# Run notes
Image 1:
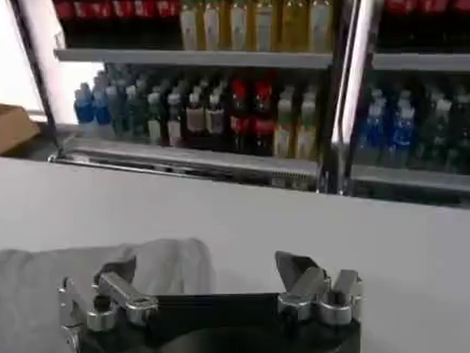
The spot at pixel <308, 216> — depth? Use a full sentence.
The photo places the spot at pixel <308, 216> at a depth of 32.8 centimeters.
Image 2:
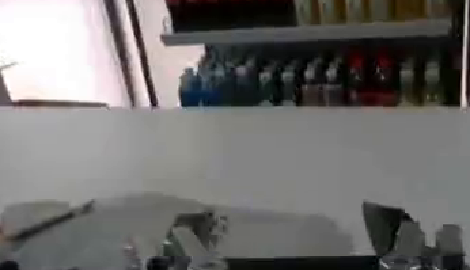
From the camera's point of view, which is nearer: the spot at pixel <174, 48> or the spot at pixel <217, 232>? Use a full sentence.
Measured from the camera, the closer of the spot at pixel <174, 48> and the spot at pixel <217, 232> is the spot at pixel <217, 232>.
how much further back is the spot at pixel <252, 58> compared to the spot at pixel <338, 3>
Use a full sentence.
Depth-wise, the spot at pixel <252, 58> exceeds the spot at pixel <338, 3> by 26.5 centimeters.
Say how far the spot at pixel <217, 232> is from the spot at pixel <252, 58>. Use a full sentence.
The 3D distance between the spot at pixel <217, 232> and the spot at pixel <252, 58> comes to 118.1 centimeters.
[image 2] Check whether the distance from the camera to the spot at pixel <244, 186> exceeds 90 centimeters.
No
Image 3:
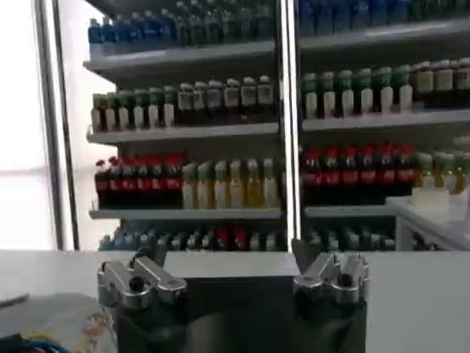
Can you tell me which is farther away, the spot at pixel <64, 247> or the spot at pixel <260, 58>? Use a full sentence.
Given the spot at pixel <64, 247> and the spot at pixel <260, 58>, the farther one from the lens is the spot at pixel <64, 247>.
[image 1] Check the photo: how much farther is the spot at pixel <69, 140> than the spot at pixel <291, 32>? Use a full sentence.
The difference in camera distance, the spot at pixel <69, 140> minus the spot at pixel <291, 32>, is 32.1 centimeters.
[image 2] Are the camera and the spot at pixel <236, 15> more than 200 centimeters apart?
No
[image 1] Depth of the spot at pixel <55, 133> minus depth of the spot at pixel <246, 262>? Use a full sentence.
Along the viewing axis, the spot at pixel <55, 133> lies beyond the spot at pixel <246, 262> by 180.3 centimeters.
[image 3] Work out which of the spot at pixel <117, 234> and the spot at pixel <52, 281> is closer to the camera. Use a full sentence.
In the depth comparison of the spot at pixel <117, 234> and the spot at pixel <52, 281>, the closer one is the spot at pixel <52, 281>.
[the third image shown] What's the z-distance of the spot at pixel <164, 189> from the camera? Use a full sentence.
In camera coordinates, the spot at pixel <164, 189> has a depth of 143.0 centimeters.
